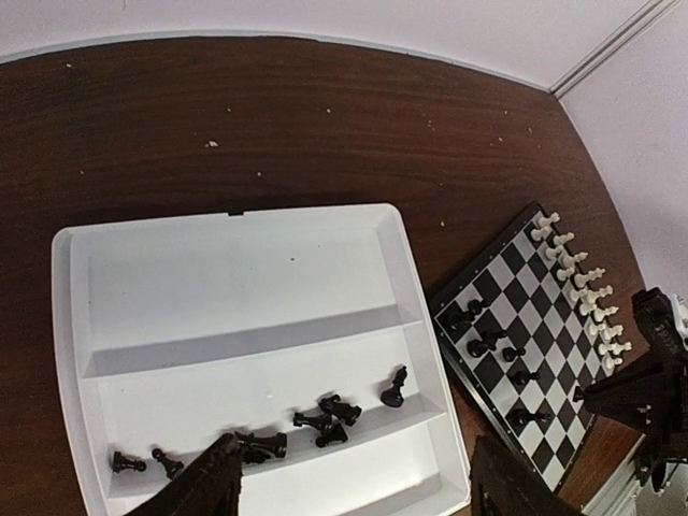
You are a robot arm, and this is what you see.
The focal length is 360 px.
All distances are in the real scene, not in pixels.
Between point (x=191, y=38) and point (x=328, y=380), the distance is 41.0 centimetres.
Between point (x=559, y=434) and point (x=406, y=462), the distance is 20.1 centimetres.
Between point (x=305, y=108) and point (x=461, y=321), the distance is 27.6 centimetres.
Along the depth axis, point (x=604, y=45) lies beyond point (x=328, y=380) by 28.3 centimetres.
